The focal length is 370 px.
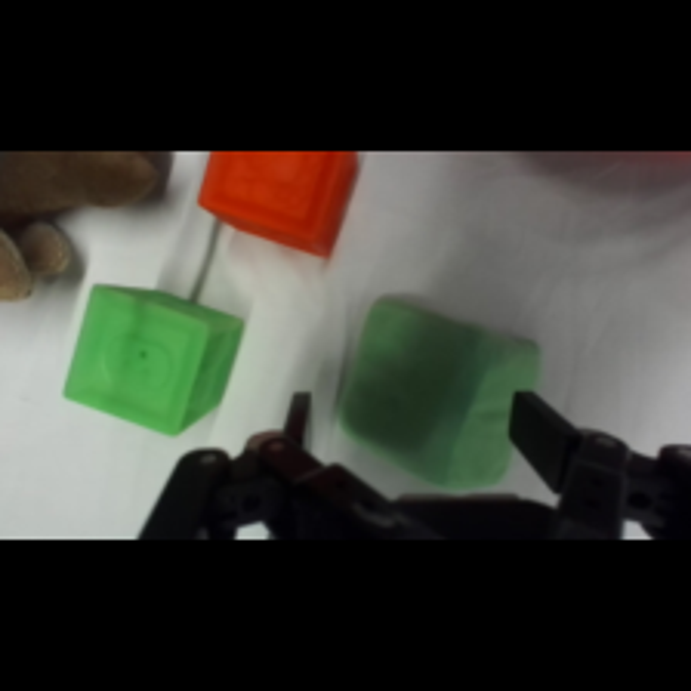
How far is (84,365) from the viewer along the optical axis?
0.563 ft

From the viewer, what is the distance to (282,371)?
22.0cm

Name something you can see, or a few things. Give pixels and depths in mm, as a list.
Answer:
- small green cube (152, 356): 172 mm
- green triangle (439, 393): 176 mm

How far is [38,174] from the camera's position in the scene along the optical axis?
0.561ft

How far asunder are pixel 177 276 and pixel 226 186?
3.04 inches

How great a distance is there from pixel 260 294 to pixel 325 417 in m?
0.08

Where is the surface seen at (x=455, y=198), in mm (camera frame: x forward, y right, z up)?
(206, 60, 84)

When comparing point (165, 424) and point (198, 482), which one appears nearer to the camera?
point (198, 482)

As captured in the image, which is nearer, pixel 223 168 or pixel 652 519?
pixel 652 519

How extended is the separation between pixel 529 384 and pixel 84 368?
21.5 cm

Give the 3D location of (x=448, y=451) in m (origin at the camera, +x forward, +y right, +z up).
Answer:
(0.176, 0.048, -0.048)

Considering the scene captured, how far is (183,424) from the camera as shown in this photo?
17.8cm

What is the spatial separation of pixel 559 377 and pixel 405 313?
104 millimetres

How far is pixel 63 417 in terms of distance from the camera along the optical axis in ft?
0.76

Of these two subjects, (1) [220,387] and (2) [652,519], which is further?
(1) [220,387]

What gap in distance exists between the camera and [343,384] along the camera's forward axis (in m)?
0.22

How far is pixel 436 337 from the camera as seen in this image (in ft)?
0.58

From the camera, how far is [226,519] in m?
0.10
